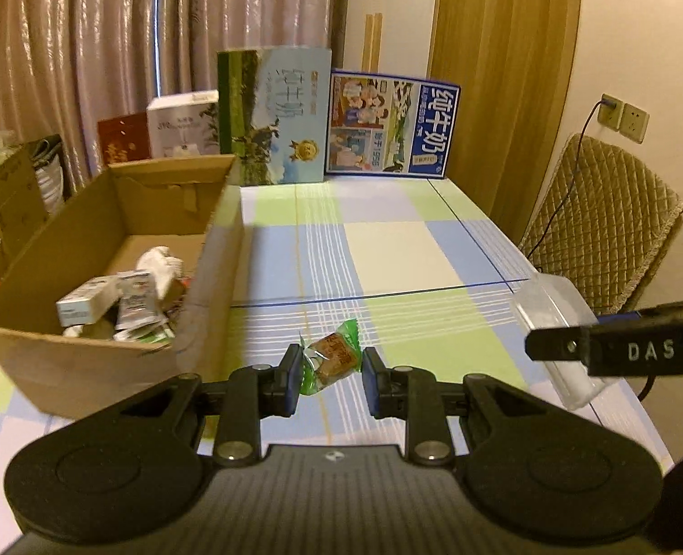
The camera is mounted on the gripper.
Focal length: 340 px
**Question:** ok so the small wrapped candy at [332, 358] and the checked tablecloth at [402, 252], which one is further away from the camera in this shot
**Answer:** checked tablecloth

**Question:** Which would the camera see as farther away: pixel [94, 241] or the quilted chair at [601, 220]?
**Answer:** quilted chair at [601, 220]

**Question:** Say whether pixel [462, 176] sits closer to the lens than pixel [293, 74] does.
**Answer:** No.

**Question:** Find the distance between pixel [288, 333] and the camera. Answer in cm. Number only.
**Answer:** 36.9

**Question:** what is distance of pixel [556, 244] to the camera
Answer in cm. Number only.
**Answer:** 85.0

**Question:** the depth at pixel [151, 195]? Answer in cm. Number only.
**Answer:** 43.9

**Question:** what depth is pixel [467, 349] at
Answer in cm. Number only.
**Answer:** 36.7

